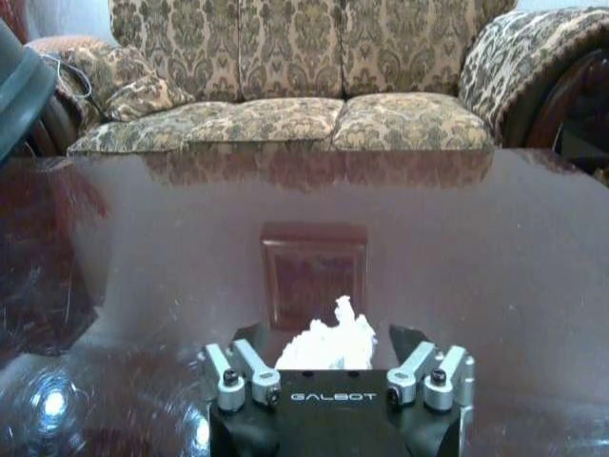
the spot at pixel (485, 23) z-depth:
135.1 cm
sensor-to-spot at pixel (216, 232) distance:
46.1 cm
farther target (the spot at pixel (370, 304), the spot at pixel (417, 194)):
The spot at pixel (417, 194)
